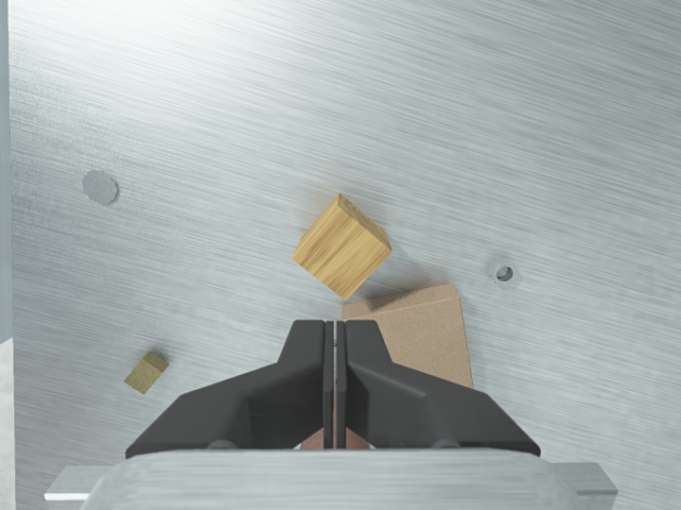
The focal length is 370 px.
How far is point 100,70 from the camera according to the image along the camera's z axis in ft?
0.71

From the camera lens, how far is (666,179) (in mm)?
229

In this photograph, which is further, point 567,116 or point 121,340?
point 121,340

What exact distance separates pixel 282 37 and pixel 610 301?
10.91 inches

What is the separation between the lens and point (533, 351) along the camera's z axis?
10.70 inches

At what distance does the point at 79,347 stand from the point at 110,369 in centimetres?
2.8

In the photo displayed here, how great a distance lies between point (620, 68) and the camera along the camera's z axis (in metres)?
0.21

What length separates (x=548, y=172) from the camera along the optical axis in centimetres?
22.9

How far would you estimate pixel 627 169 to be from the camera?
0.745 ft

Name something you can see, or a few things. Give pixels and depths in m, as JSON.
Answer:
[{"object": "coin", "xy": [99, 186], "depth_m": 0.238}, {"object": "block", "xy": [342, 247], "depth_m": 0.206}, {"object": "box", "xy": [421, 331], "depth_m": 0.243}]

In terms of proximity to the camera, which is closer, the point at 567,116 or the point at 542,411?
the point at 567,116

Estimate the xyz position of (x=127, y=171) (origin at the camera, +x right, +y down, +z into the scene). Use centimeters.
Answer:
(-13.8, -5.4, 23.7)

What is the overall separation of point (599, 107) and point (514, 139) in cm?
5.0

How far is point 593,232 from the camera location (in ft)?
0.79

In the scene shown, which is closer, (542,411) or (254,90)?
(254,90)

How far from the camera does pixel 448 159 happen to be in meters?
0.23

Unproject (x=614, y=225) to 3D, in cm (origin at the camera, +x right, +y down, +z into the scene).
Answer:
(17.9, -1.9, 23.9)
